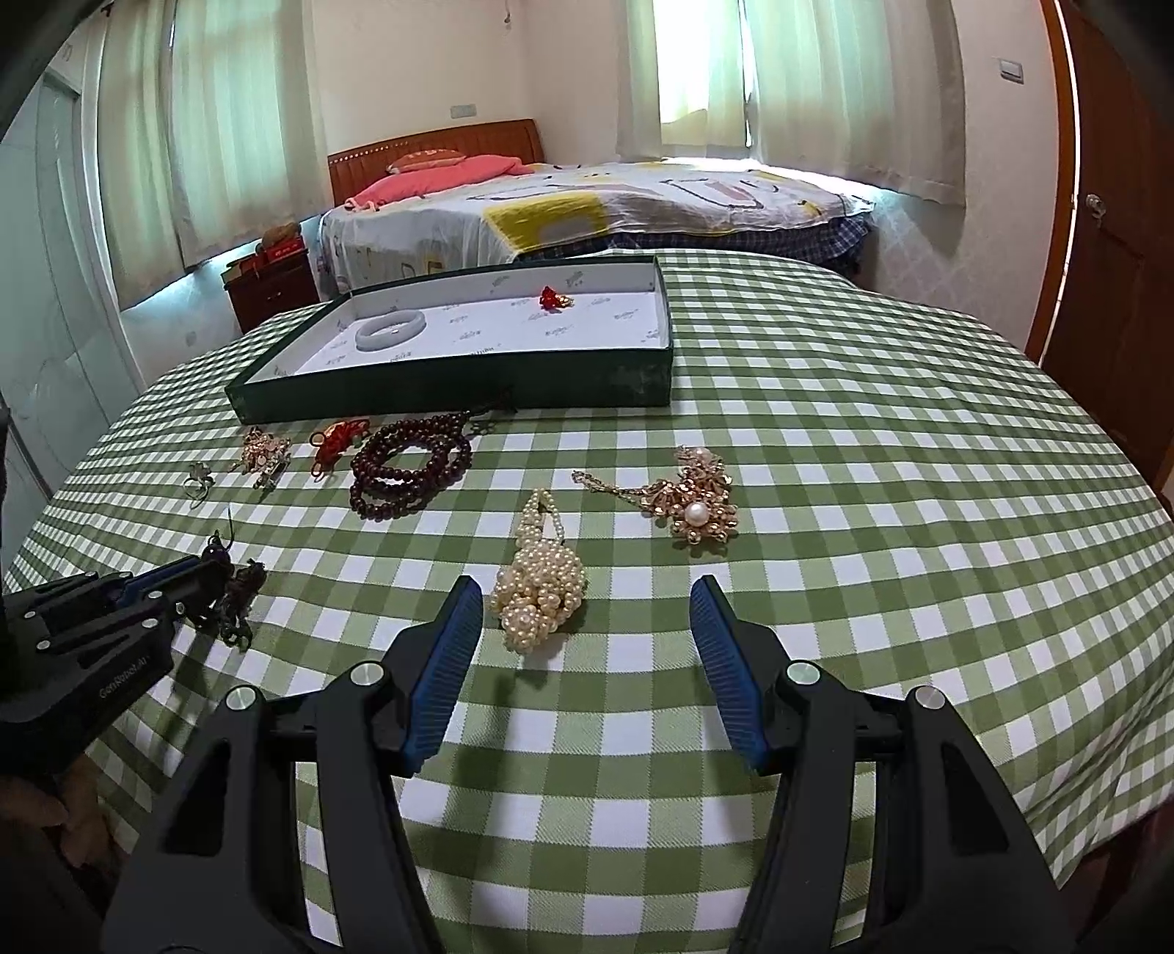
Input: Relative to the camera, what is the 3D location of the gold charm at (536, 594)? Give three values in cm along the axes x right, y up, z backward.
Output: -1.6, -3.9, -14.1
